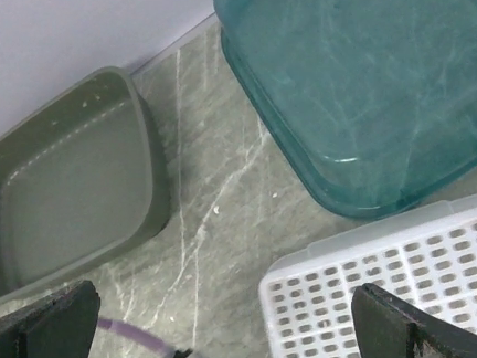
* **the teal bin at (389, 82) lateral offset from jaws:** 159 millimetres to the right
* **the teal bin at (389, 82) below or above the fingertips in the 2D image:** above
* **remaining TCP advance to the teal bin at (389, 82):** 335 millimetres
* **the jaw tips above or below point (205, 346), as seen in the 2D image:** above
